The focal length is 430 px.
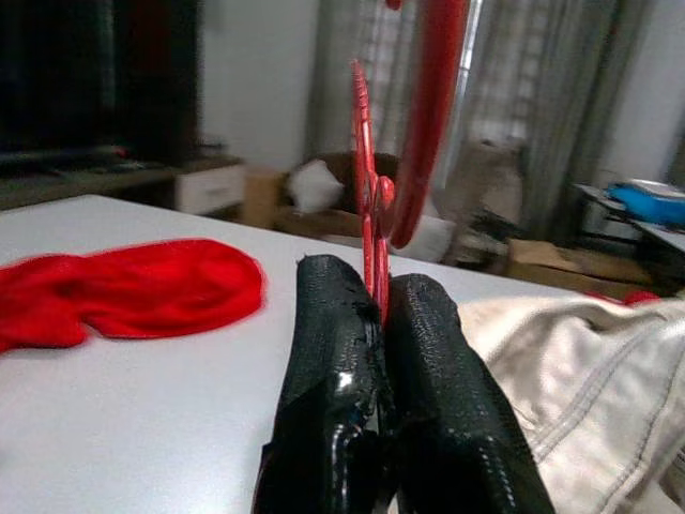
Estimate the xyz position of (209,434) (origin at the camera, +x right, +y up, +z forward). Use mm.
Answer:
(-104, -137, 334)

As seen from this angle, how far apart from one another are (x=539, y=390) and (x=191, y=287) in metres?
0.383

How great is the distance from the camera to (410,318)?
2.91 inches

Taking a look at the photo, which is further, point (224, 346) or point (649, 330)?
point (224, 346)

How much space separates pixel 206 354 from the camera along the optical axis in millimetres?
432

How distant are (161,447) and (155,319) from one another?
16.5 centimetres

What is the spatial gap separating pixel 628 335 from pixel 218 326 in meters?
0.383

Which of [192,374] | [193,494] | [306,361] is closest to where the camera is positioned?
[306,361]

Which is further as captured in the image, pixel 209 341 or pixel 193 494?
pixel 209 341

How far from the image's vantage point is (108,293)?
0.462 meters

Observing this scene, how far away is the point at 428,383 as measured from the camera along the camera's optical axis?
0.201 feet

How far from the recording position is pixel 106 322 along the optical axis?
443mm

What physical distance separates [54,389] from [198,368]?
11.6cm

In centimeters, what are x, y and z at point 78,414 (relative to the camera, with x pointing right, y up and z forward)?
(-20.9, -12.4, 34.0)

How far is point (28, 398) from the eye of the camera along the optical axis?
352 millimetres

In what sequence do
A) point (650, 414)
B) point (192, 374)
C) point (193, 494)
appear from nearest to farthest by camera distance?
point (650, 414), point (193, 494), point (192, 374)

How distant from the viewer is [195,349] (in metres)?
0.438

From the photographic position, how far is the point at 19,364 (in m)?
0.390

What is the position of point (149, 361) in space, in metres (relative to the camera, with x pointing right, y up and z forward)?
(-0.186, -0.100, 0.412)

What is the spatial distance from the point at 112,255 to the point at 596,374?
0.542 meters

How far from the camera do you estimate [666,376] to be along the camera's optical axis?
0.646ft

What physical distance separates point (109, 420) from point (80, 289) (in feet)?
0.574
